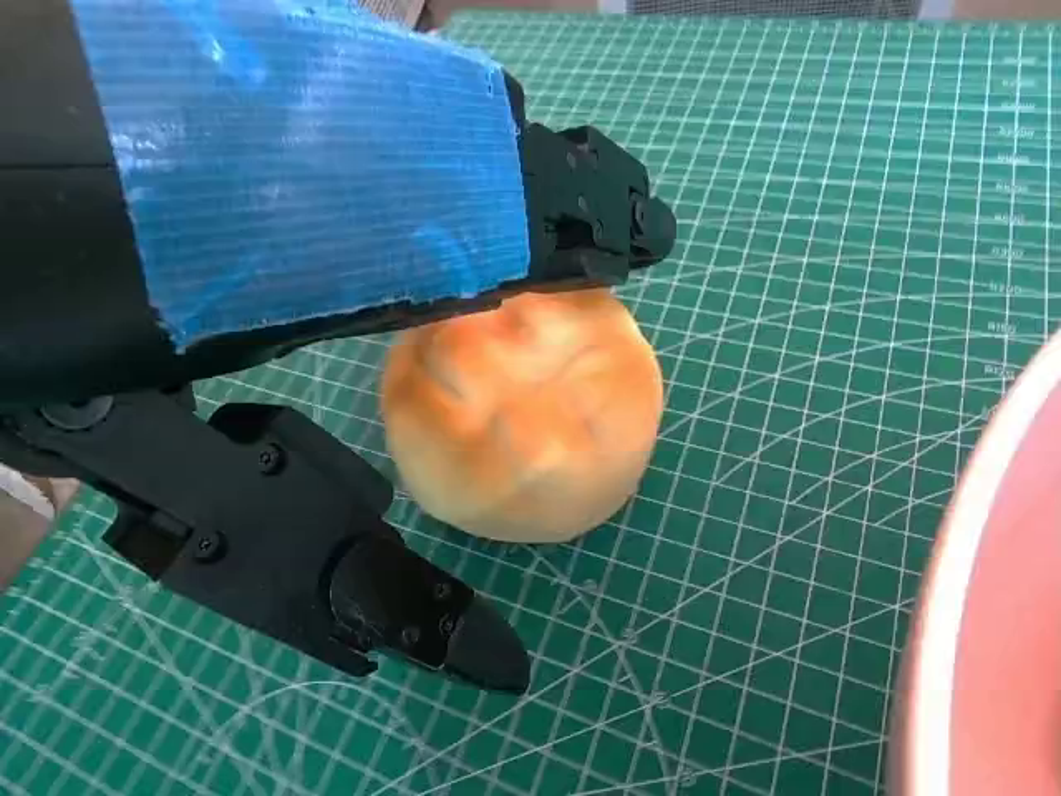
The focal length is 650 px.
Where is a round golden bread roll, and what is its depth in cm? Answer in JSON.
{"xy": [521, 417], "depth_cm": 14.9}
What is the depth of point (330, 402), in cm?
22.0
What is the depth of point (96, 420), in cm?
6.7
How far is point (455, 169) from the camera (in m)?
0.078
